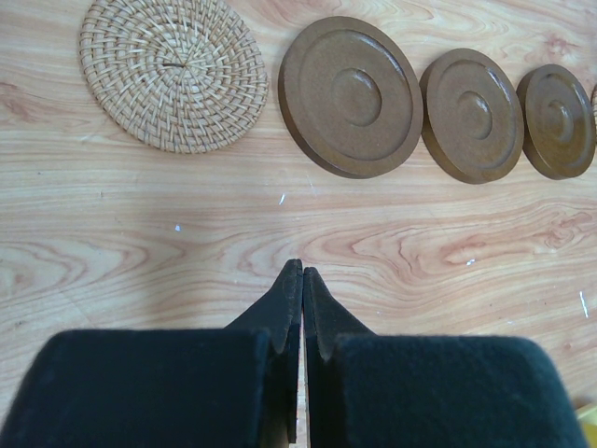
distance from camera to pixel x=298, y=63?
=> 22.8 cm
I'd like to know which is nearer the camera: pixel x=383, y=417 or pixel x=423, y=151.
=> Pixel x=383, y=417
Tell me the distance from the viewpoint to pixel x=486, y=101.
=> 30.0 cm
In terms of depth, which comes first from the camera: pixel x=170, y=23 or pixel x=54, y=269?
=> Pixel x=54, y=269
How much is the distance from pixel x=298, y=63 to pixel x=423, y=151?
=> 11.7 cm
